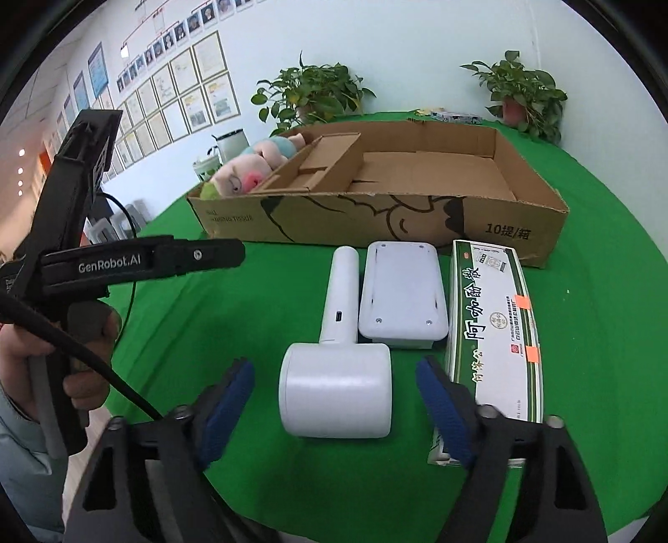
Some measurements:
If I'm looking through this camera, how far away is the green counter at (x=259, y=318), in cm? Return JSON.
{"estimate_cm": 24.4}
Verify: the cardboard box at (x=376, y=217) has smaller depth from the camera than the spot at (x=479, y=198). Return JSON.
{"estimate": false}
Quick one: the spot at (x=273, y=237) or the spot at (x=355, y=390), which is farther out from the camera? Return JSON.
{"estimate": "spot at (x=273, y=237)"}
Which is further off, the spot at (x=150, y=194) or the spot at (x=233, y=503)? Return JSON.
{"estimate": "spot at (x=150, y=194)"}
Not the pixel distance, the real one: how far is the green counter at (x=259, y=318) from the cardboard box at (x=376, y=217), in cm? Return JSON.
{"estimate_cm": 15.4}
What's the camera depth reading for the spot at (x=190, y=341), in cm? Return JSON.
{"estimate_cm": 23.4}
At what distance from the camera does the spot at (x=480, y=485) appear, in cm? Return JSON.
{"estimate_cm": 4.1}
